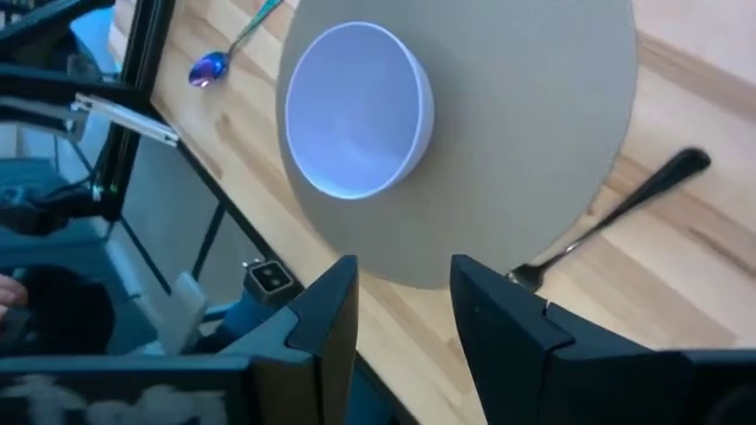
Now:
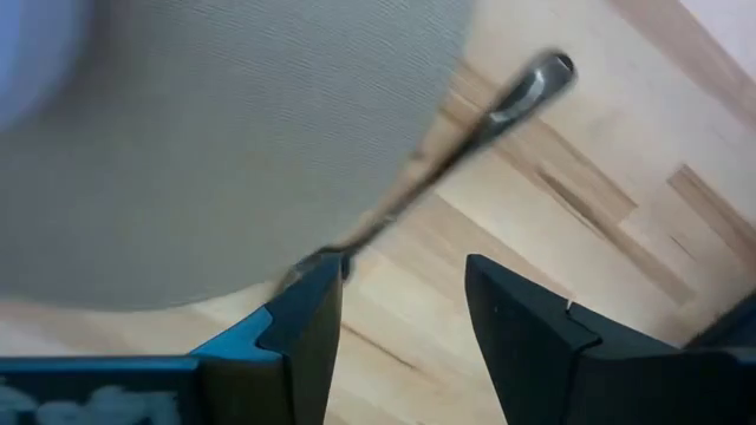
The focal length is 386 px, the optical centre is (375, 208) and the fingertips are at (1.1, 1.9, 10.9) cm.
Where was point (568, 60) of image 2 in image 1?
[705, 154]
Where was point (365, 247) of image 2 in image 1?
[550, 267]
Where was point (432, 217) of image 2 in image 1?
[599, 251]
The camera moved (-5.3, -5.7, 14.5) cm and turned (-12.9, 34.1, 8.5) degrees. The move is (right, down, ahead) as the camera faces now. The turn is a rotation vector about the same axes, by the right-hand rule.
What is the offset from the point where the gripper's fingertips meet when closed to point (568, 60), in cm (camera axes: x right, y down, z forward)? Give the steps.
In image 1: (705, 154)
Lens distortion: small
Corrected for the turn = (705, 154) rotated by (12.9, -34.1, -8.5) degrees = (413, 59)
Shift in x = 413 - 568 = -155 px
Pixels from centre = 413 - 375 = 38 px
Depth = (focal length · move right - pixels from centre · move ahead) / shift = (386 · (-5.3) - 38 · 14.5) / (-155) = (-2045.8 - 551) / (-155) = -2596.8 / (-155) = 16.8 cm
Right of the camera = (x - centre x) · depth / focal length = (568 - 375) · 16.8 / 386 = 8.4 cm
Down from the camera = (y - centre y) · depth / focal length = (60 - 208) · 16.8 / 386 = -6.4 cm
From the fingertips = (right, down, depth) - fingertips = (8.4, -6.4, 16.8) - (1.1, 1.9, 10.9) = (7.3, -8.3, 5.9) cm
Between the fingers? no
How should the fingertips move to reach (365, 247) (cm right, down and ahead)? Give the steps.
In image 1: (550, 267)
Lens distortion: small
Corrected for the turn = (550, 267) rotated by (12.9, -34.1, -8.5) degrees = (308, 168)
Shift in y = 168 - 247 = -79 px
Pixels from centre = 168 - 208 = -40 px
Depth = (focal length · move down - pixels from centre · move ahead) / shift = (386 · (-5.7) - (-40) · 14.5) / (-79) = (-2200.2 - (-580)) / (-79) = -1620.2 / (-79) = 20.5 cm
Right of the camera = (x - centre x) · depth / focal length = (365 - 375) · 20.5 / 386 = -0.5 cm
Down from the camera = (y - centre y) · depth / focal length = (247 - 208) · 20.5 / 386 = 2.1 cm
From the fingertips = (right, down, depth) - fingertips = (-0.5, 2.1, 20.5) - (1.1, 1.9, 10.9) = (-1.6, 0.2, 9.6) cm
Between the fingers? no
